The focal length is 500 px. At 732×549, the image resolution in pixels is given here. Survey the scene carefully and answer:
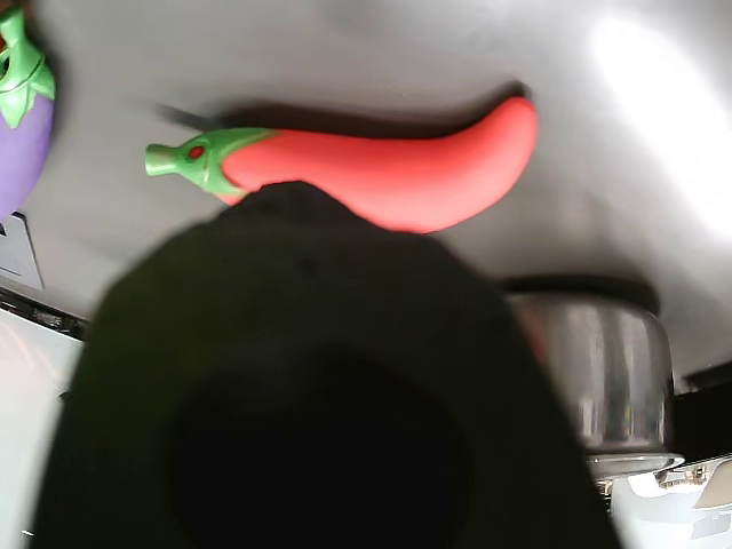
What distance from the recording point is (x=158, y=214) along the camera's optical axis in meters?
0.250

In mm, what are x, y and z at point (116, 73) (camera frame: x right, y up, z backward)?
(-94, 80, -161)

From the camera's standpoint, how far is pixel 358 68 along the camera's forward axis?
0.152 m

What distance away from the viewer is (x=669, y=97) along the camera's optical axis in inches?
5.30

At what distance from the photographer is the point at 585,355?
0.227 meters

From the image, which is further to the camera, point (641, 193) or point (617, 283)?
point (617, 283)

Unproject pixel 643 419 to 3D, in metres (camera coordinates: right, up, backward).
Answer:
(0.151, -0.074, -0.211)

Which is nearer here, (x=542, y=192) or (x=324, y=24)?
(x=324, y=24)

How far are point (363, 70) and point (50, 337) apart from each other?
45.1cm

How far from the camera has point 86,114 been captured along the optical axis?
0.182 metres

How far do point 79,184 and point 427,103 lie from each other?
0.189 m

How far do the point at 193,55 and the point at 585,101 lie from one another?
138 millimetres

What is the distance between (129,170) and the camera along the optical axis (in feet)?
0.712

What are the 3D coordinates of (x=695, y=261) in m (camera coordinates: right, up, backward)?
(0.194, 0.009, -0.223)

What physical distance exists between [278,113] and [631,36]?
0.131 metres

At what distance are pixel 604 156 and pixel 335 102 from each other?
0.106 metres

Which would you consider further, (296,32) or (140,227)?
(140,227)

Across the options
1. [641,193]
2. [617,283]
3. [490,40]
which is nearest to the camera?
[490,40]

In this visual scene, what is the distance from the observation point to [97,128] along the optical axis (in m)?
0.191

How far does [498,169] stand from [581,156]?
0.144 feet

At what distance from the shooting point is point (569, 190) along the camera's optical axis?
0.191 meters

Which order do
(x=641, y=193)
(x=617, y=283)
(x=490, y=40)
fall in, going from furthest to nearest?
(x=617, y=283) > (x=641, y=193) > (x=490, y=40)

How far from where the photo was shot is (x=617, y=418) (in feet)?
0.685
